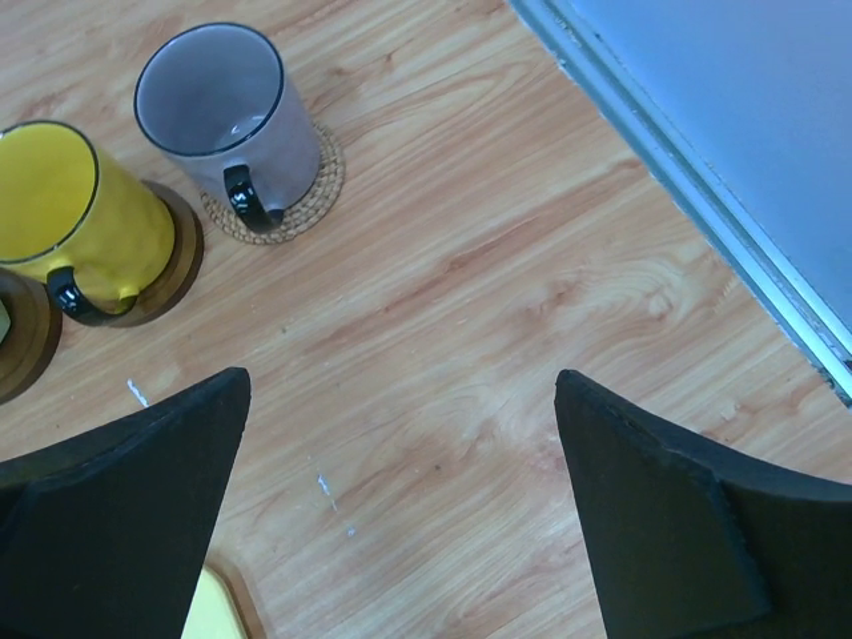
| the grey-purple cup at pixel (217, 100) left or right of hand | left |
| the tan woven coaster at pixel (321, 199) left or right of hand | left |
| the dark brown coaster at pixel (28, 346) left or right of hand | left |
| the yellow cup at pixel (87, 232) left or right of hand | left |
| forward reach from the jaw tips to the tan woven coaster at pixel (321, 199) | 21.7 centimeters |
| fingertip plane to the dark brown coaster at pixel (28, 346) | 13.0 centimeters |
